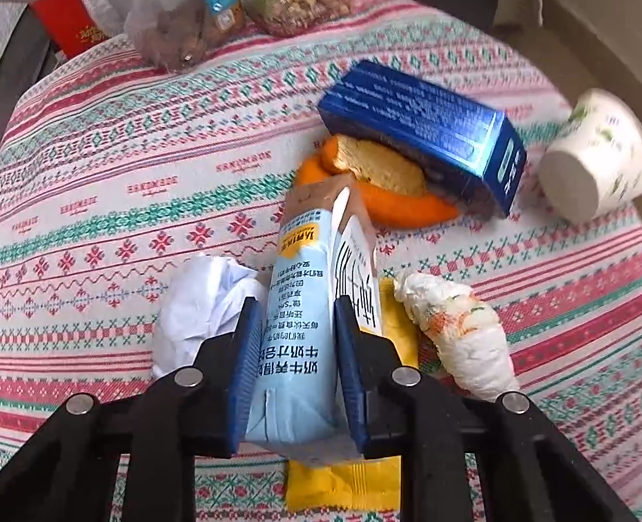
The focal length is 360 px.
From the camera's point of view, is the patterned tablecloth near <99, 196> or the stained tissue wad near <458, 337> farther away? patterned tablecloth
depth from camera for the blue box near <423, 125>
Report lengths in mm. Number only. 195
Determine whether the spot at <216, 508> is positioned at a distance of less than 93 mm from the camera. no
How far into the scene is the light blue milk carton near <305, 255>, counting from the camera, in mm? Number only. 134
